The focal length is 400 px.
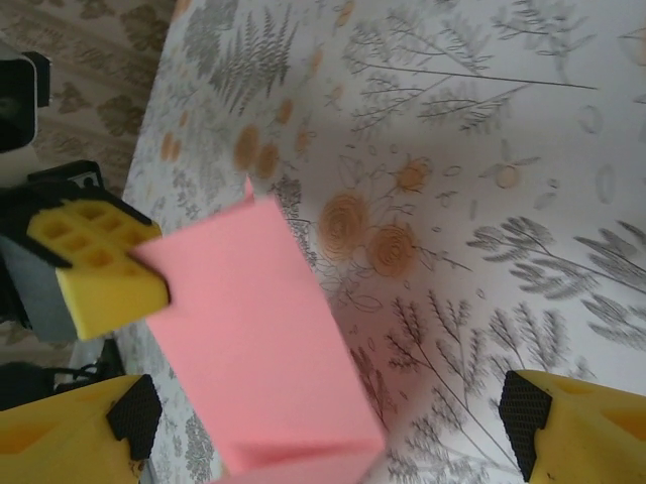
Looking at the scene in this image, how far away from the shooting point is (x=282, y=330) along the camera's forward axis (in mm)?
148

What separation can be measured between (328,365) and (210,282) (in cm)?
5.6

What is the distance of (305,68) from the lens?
283 millimetres

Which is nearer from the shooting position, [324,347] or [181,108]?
[324,347]

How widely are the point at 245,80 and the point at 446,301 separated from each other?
28.0 cm

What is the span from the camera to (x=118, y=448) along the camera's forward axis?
3.04 inches

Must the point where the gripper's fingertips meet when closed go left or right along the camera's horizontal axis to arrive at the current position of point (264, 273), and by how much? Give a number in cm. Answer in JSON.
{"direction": "left", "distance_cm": 2.3}

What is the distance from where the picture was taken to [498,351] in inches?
6.00

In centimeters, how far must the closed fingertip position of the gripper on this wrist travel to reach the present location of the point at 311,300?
4.9

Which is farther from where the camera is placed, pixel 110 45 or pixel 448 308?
pixel 110 45

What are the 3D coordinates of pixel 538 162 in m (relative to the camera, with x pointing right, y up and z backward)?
(0.082, 0.030, -0.151)

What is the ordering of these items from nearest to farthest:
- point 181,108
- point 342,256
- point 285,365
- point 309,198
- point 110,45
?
point 285,365 < point 342,256 < point 309,198 < point 181,108 < point 110,45

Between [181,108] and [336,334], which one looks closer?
[336,334]

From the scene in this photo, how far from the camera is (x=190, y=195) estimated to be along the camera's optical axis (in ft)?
1.36

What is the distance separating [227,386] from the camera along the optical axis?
0.17 metres

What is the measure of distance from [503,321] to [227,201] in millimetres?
257

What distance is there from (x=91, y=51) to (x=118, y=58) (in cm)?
3.7

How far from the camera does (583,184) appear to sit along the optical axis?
138 mm

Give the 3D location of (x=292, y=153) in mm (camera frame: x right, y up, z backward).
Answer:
(-24, 62, -280)

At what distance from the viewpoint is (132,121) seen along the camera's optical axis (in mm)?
654

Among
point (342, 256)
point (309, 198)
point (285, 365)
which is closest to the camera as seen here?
point (285, 365)

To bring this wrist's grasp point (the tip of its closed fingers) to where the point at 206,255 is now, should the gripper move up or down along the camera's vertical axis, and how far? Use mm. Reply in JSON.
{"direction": "up", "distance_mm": 30}

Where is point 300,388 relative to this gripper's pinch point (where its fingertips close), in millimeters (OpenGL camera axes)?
(-11, -22, -61)

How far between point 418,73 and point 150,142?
46.1cm

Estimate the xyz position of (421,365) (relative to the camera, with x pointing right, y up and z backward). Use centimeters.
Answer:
(4.3, -5.6, -17.7)

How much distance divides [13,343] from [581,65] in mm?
887

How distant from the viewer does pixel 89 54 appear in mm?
586
